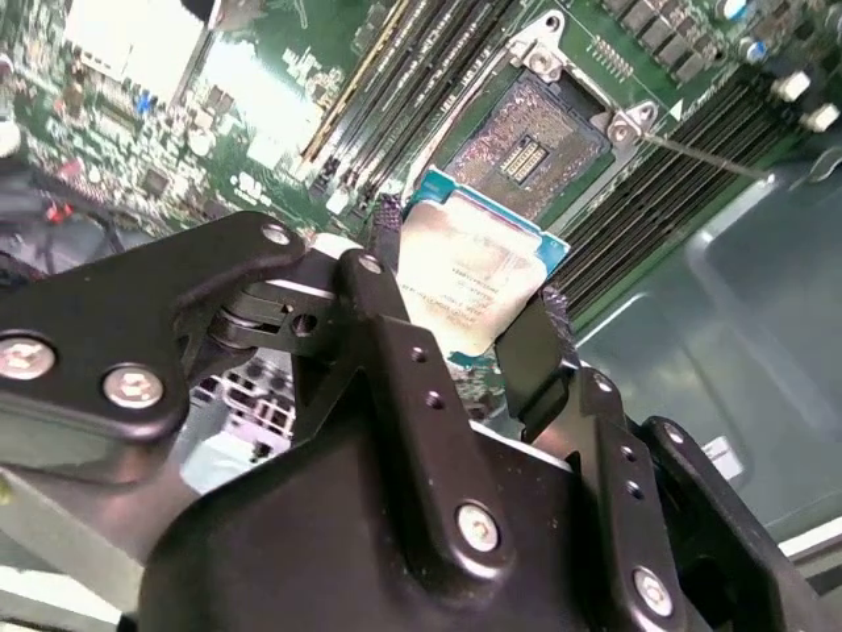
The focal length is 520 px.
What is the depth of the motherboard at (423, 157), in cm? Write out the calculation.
Physical size ≈ 34.1 cm
Edges: (28, 157), (776, 157)
Size in the image = 776 - 28 = 748 px
Distance = focal length · physical size / size in the image = 520 · 34.1 / 748 = 23.7 cm
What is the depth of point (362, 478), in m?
0.07
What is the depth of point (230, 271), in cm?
8.8
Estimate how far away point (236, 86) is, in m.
0.22
